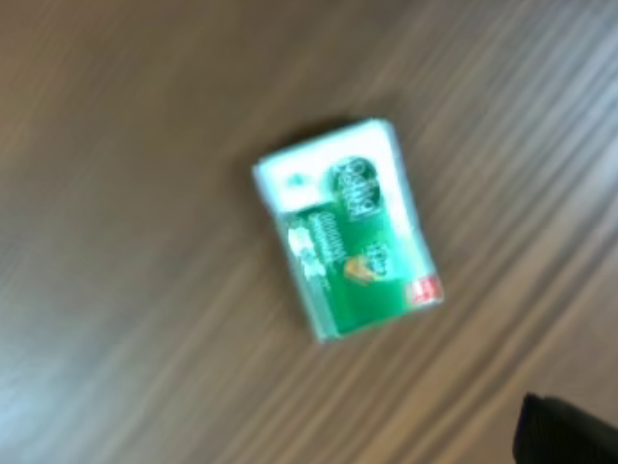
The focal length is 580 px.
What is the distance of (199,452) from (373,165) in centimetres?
17.1

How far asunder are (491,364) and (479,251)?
0.06 metres

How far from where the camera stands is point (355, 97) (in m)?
0.27

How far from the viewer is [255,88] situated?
0.869ft

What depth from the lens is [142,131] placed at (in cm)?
26.5

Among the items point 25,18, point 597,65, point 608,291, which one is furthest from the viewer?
point 608,291

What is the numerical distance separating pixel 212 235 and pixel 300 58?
93 mm

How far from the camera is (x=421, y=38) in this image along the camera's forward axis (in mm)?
266

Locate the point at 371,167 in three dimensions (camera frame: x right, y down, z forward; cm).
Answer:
(2.6, -2.8, 25.1)

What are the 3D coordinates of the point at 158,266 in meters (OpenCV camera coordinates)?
(-0.073, 0.016, 0.278)

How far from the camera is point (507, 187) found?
0.929 feet

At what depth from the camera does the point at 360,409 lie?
0.30 metres

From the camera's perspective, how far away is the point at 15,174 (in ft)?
0.87

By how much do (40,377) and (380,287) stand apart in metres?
0.17

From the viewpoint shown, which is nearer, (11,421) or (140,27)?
(140,27)

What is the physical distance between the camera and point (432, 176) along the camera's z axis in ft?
0.92

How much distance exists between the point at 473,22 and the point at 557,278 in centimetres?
12.9

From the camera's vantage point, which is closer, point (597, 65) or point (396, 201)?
point (396, 201)

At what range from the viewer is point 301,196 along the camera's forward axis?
252 millimetres

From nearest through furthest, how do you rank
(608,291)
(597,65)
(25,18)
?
1. (25,18)
2. (597,65)
3. (608,291)

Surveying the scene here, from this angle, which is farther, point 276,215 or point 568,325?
point 568,325

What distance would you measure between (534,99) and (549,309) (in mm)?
102

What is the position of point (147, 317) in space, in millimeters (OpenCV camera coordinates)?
(-80, 42, 283)
